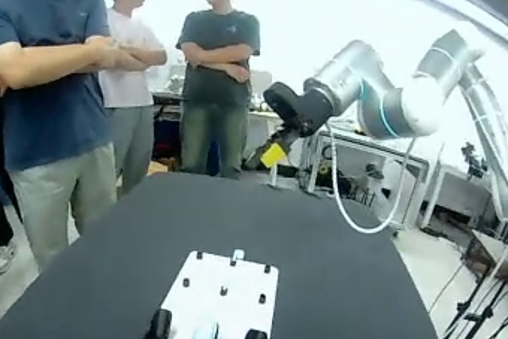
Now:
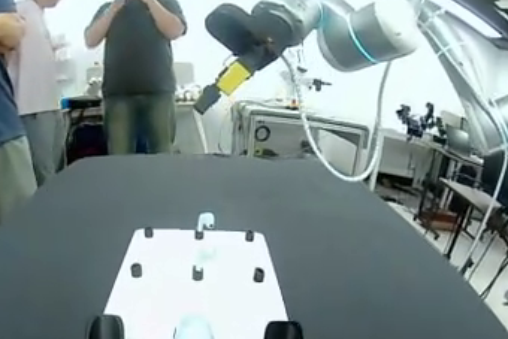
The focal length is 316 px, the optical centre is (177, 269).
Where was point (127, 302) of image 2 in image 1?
[176, 302]
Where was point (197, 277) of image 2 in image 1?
[223, 293]
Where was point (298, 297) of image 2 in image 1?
[286, 319]
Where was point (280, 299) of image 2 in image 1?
[270, 318]
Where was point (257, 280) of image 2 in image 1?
[260, 302]
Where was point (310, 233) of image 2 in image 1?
[315, 273]
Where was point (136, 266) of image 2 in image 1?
[186, 280]
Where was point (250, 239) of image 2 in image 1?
[267, 272]
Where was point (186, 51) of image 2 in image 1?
[265, 62]
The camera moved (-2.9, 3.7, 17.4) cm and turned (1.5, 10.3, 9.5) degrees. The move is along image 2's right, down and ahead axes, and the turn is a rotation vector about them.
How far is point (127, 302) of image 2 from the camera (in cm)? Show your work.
Match in image 1: (176, 302)
Lens distortion: small
With the camera's turn undone = (176, 302) rotated by (-1.5, -10.3, -9.5) degrees = (125, 315)
Disparity in y = 315 − 302 = 13 px
Pixels from centre = 315 − 269 = 46 px
Depth = (focal length × move down − pixels from centre × move ahead) / disparity = (316 × 3.7 − 46 × 17.4) / 13 = (1169.2 − 800.4) / 13 = 368.8 / 13 = 28.4 cm
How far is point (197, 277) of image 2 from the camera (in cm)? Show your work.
Match in image 1: (223, 293)
Lens distortion: small
With the camera's turn undone = (223, 293) rotated by (-1.5, -10.3, -9.5) degrees = (170, 298)
Disparity in x = 170 − 197 = -27 px
Pixels from centre = 170 − 177 = -7 px
Depth = (focal length × move right − pixels from centre × move ahead) / disparity = (316 × (-2.9) − (-7) × 17.4) / (-27) = (-916.4 − (-121.8)) / (-27) = -794.6 / (-27) = 29.4 cm
